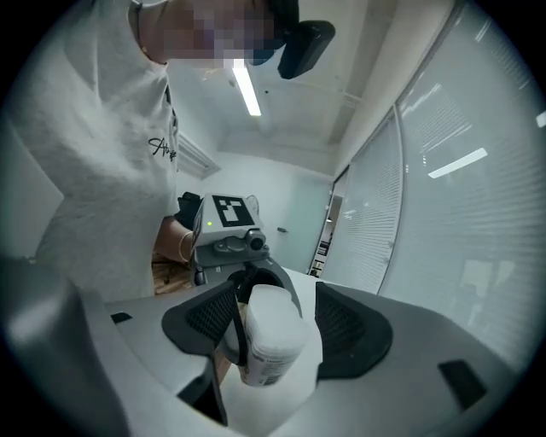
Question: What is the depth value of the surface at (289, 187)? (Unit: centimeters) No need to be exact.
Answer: Somewhere near 274 cm.

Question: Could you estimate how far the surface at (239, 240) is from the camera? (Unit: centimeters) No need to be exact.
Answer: I'd say 16 cm.

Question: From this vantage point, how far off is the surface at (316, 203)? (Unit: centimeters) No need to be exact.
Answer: Depth: 261 cm.

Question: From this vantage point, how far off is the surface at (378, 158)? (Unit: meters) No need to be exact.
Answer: About 0.95 m from the camera.

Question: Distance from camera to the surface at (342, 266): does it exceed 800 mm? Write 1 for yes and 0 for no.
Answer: 1

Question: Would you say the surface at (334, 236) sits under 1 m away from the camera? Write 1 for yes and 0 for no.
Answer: 0

